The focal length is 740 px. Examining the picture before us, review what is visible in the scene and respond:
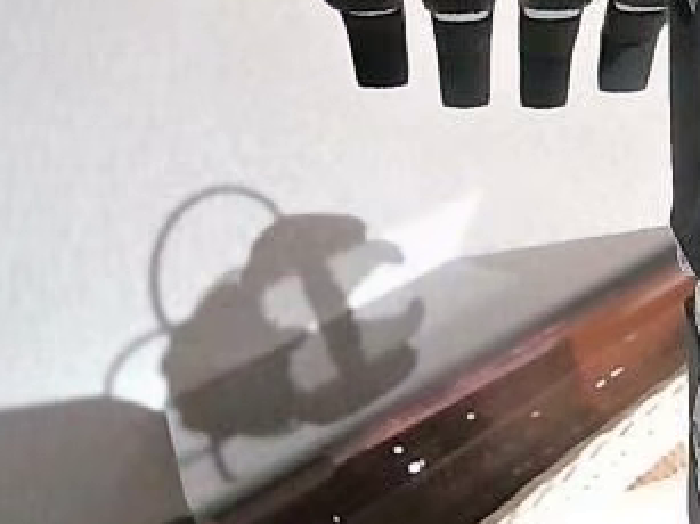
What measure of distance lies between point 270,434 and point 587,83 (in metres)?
0.421

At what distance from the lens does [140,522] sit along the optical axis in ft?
1.897

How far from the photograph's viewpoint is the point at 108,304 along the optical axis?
596 mm

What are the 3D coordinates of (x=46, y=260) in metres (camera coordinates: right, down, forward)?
(-0.211, -0.005, 0.594)

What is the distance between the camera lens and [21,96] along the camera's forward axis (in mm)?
604

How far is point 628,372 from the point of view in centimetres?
29.6

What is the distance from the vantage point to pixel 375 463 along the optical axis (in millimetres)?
276

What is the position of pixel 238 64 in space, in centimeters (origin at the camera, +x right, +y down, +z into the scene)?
(-9.2, -16.4, 62.9)

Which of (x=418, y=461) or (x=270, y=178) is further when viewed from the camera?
(x=270, y=178)

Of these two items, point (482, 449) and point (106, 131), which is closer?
point (482, 449)

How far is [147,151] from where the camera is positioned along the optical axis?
0.612m

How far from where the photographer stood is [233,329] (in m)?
0.606

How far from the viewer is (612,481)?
0.243 meters

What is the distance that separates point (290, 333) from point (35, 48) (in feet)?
0.956

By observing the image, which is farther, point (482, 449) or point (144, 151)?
point (144, 151)

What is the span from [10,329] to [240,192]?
17.7 centimetres

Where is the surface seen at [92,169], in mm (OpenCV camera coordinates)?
(-189, -72, 605)

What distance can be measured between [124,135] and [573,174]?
382 millimetres

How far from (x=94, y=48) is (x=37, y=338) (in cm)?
21.9

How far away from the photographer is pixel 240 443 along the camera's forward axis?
0.595m

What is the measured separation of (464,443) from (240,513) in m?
0.078
